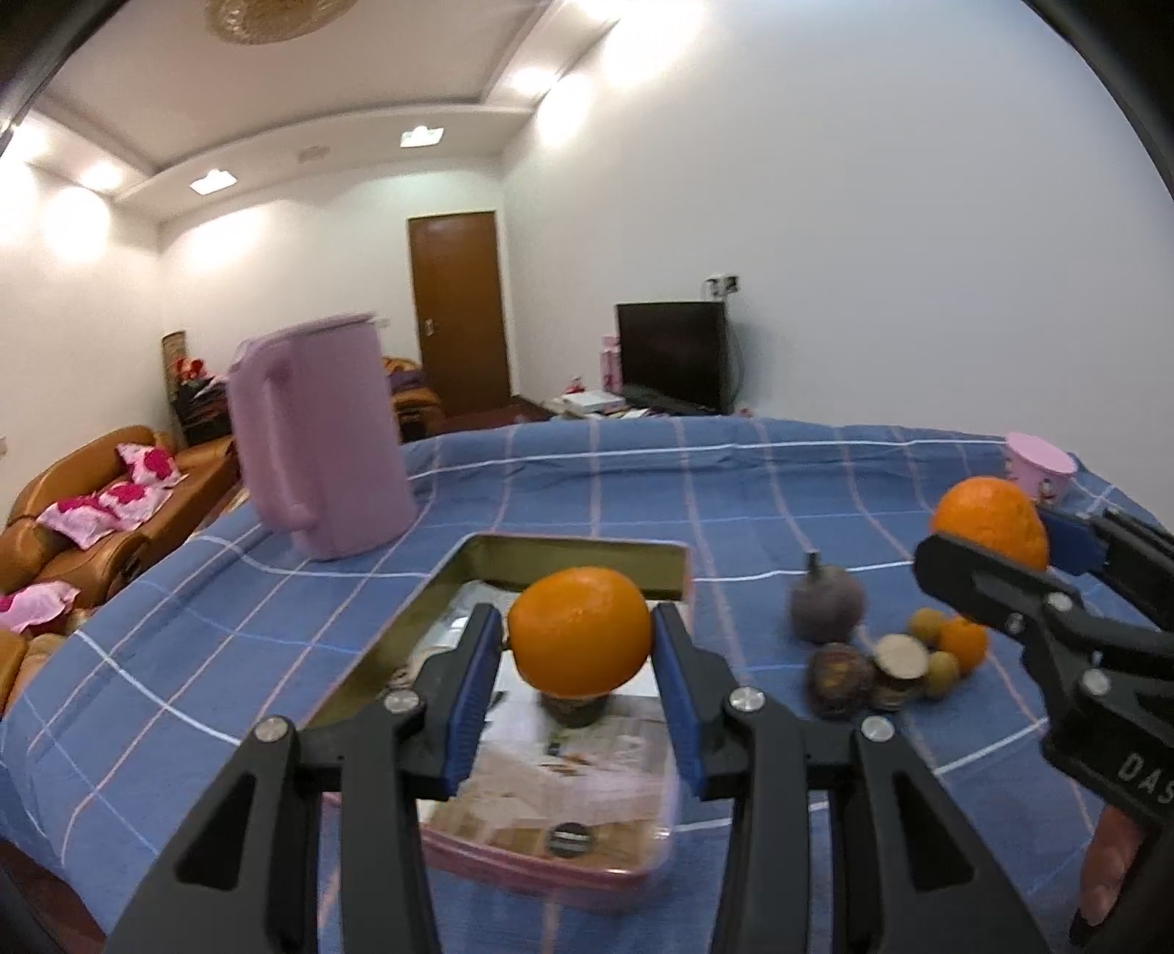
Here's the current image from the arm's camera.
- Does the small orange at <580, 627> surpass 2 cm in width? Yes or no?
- yes
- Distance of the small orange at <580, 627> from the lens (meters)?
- I'd say 0.104 m.
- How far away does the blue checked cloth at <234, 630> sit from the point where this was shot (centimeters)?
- Looks like 26.3 cm.
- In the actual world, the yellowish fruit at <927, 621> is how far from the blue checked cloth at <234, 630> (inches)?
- Looks like 19.0 in.
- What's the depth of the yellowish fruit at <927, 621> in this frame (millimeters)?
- Roughly 204 mm.
